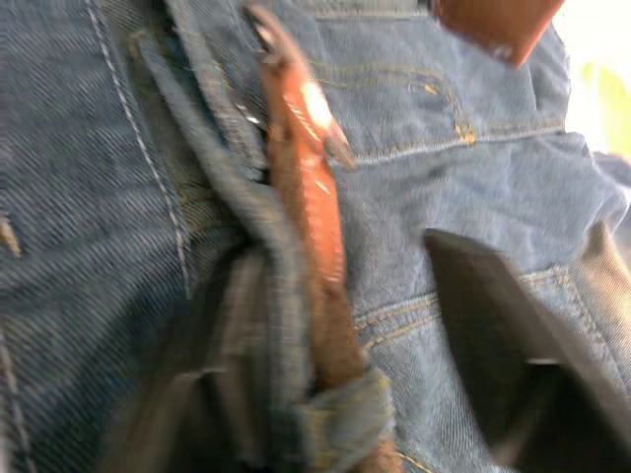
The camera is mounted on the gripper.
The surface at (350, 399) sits 0.08 meters from the camera.
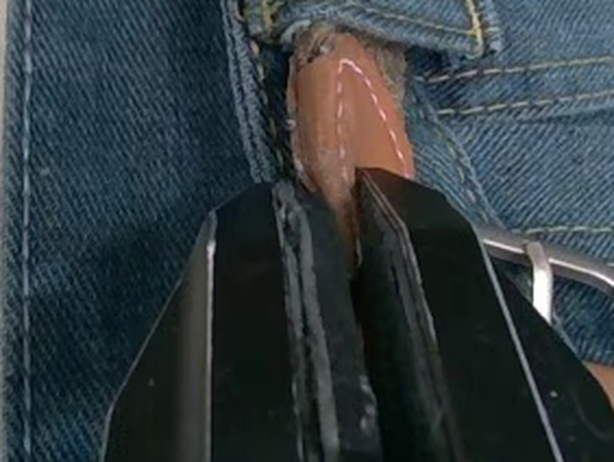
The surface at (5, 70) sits 0.11 meters from the camera.
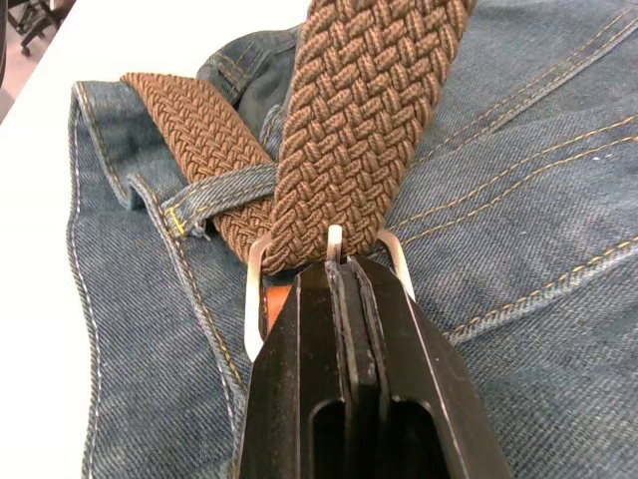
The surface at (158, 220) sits 0.13 meters from the camera.
